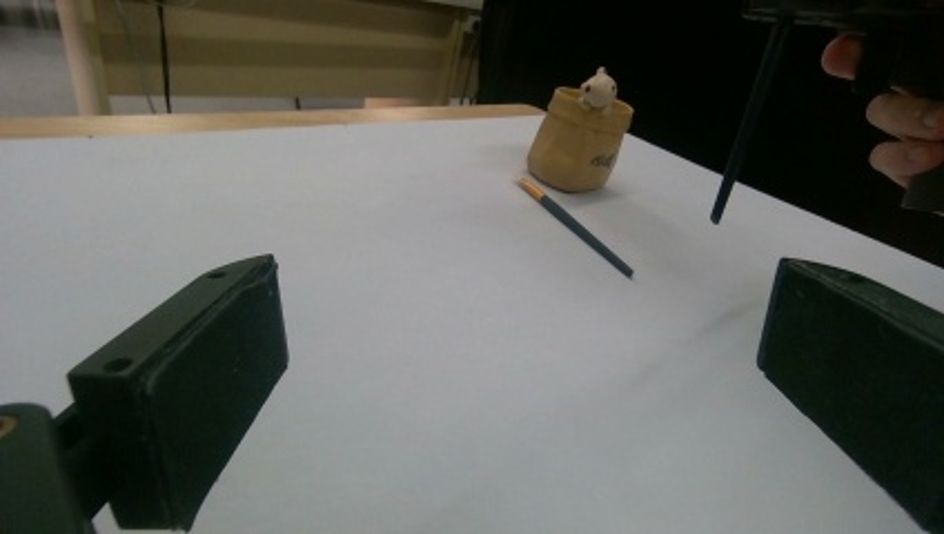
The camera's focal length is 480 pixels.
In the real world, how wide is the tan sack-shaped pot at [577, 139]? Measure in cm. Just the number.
7.1
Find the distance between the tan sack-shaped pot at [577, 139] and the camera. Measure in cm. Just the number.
41.1
